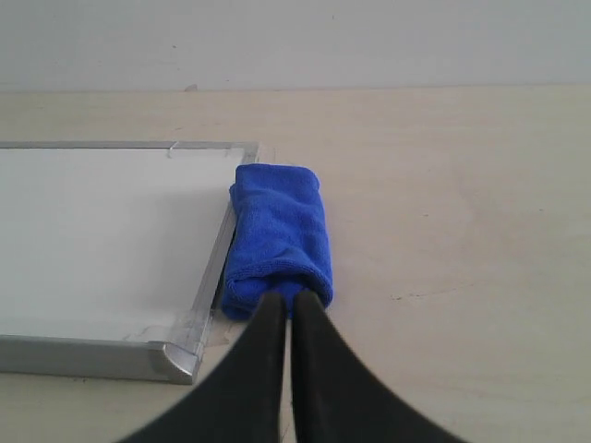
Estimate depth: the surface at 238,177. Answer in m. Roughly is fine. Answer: Close to 0.42 metres.
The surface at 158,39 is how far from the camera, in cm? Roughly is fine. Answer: Roughly 63 centimetres from the viewpoint.
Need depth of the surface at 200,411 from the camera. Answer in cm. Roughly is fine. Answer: The camera is 7 centimetres from the surface at 200,411.
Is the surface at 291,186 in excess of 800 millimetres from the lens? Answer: no
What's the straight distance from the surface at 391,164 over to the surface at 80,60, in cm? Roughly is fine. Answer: Straight line: 47 centimetres.
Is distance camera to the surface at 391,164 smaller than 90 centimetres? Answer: yes
